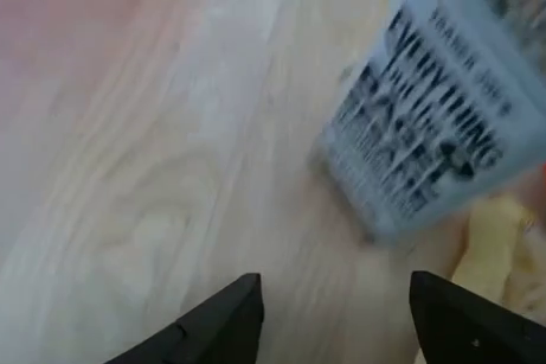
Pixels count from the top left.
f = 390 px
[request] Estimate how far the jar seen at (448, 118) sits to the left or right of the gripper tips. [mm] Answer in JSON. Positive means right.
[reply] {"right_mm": 21}
